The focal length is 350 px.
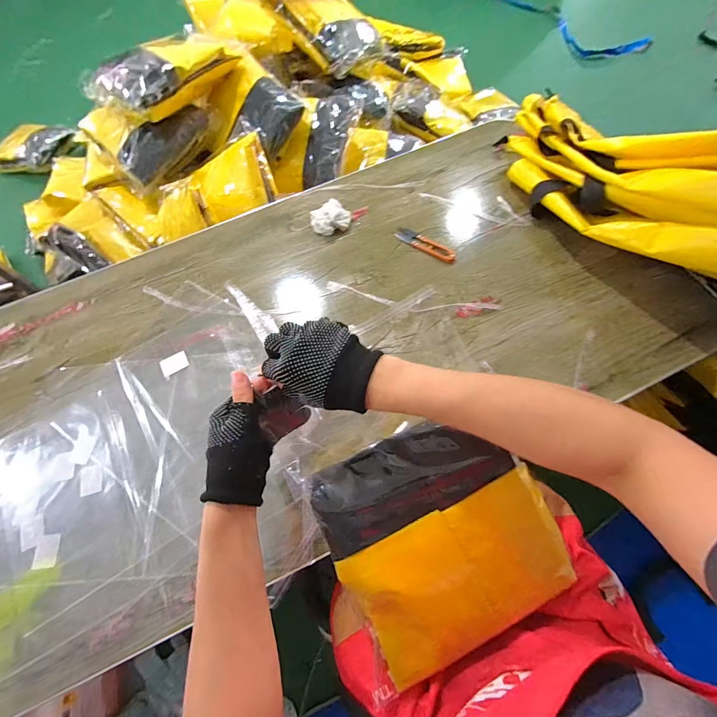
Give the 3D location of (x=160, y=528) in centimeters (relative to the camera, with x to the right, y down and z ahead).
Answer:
(-25.6, 22.1, 45.2)

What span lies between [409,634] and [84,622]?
388 millimetres

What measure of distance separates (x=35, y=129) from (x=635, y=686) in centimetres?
233.2

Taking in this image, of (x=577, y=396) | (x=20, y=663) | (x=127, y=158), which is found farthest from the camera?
(x=127, y=158)

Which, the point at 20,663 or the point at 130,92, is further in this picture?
the point at 130,92

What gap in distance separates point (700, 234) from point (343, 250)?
19.32 inches

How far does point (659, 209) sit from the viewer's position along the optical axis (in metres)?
0.473

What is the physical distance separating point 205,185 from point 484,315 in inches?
27.31

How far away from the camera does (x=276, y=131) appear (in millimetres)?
836

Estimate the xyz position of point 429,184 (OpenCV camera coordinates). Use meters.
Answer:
(0.138, -0.339, 0.681)

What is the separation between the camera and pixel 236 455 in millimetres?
315

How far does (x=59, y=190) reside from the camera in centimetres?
125.5

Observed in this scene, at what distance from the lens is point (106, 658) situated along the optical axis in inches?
15.74

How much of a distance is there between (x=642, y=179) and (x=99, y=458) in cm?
84.9

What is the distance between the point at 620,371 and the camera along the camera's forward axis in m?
0.502

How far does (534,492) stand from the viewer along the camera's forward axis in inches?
14.61

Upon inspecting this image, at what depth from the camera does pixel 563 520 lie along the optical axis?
480mm

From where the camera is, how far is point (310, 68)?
3.432ft

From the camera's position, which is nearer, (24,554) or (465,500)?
(465,500)

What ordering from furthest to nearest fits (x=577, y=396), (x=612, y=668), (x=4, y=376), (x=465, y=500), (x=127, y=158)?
(x=127, y=158) > (x=4, y=376) > (x=465, y=500) > (x=577, y=396) > (x=612, y=668)

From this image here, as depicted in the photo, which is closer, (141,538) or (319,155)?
(141,538)

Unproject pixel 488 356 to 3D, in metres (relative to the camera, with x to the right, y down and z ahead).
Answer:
(0.194, -0.002, 0.521)

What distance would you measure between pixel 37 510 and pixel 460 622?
557 mm
